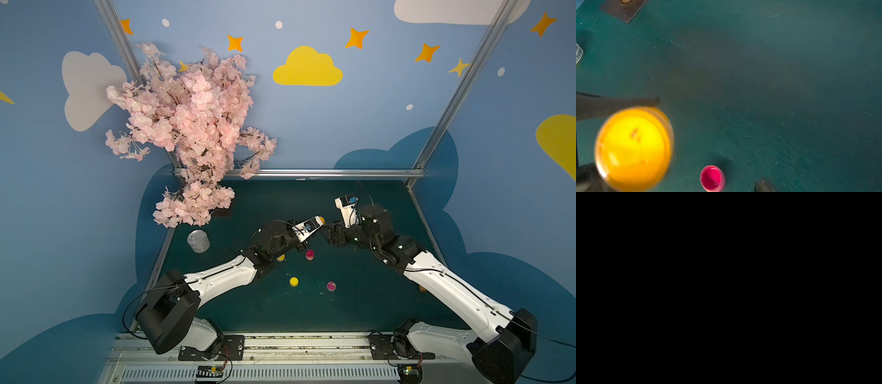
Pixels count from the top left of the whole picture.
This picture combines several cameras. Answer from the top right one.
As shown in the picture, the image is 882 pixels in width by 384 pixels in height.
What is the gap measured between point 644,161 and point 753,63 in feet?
1.134

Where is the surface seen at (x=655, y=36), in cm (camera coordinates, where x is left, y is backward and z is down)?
(17.5, -47.0, -13.4)

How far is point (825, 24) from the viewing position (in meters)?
0.436

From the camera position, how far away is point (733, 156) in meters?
0.349

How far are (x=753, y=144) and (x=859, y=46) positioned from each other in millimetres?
235

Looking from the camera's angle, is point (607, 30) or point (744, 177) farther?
point (607, 30)

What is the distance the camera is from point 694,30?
464mm

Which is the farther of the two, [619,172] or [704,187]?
[704,187]

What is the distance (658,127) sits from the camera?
9.5 cm

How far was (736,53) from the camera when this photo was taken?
42.7cm

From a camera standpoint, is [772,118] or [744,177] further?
[772,118]

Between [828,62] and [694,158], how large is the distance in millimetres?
268

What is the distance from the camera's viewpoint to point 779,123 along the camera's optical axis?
14.42 inches

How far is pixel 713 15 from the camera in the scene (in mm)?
477

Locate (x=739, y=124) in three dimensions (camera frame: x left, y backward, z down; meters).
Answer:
(-0.014, -0.370, 0.042)

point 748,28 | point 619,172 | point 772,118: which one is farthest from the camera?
point 748,28

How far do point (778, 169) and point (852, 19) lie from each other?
0.940ft

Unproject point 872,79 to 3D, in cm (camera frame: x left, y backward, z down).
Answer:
(-20.9, -38.5, -2.7)

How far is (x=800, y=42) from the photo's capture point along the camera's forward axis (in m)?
0.425

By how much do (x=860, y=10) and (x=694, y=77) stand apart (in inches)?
12.59

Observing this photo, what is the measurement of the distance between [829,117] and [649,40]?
0.379 m

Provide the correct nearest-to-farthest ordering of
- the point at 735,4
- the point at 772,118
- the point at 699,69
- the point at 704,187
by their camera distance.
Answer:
the point at 704,187 < the point at 772,118 < the point at 699,69 < the point at 735,4

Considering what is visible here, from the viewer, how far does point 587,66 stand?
456mm
